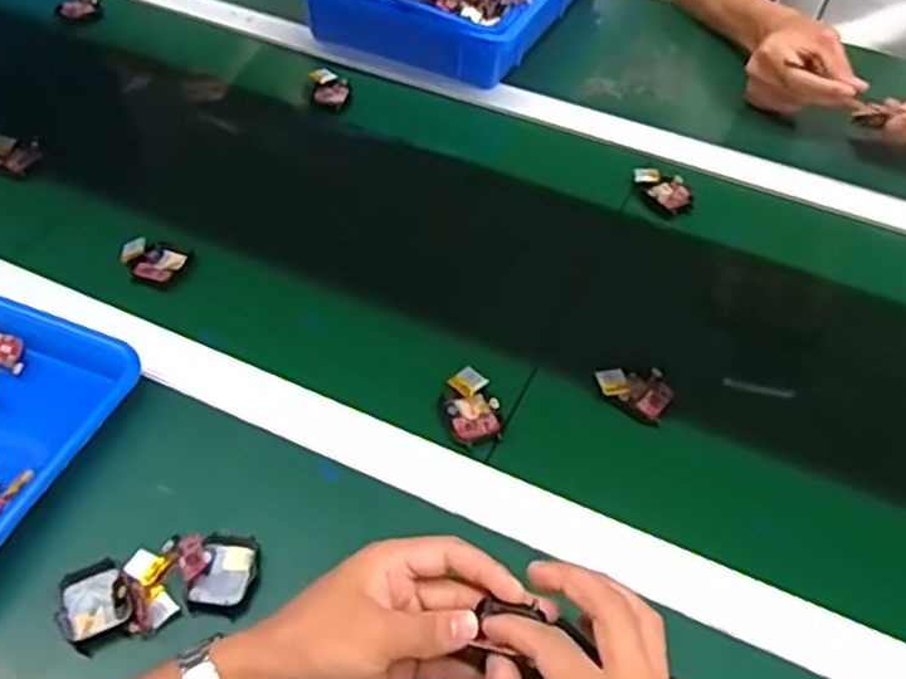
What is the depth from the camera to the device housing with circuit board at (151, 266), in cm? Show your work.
Opposite edges: (120, 253), (186, 273)
Real size across the line of sight ≈ 5.5 cm
Size in the image = √((186 − 120)² + (273 − 253)²) = 69 px
Focal length ≈ 840 px
Depth = focal length × real size ÷ size in the image = 840 × 5.5 ÷ 69 = 67.0 cm
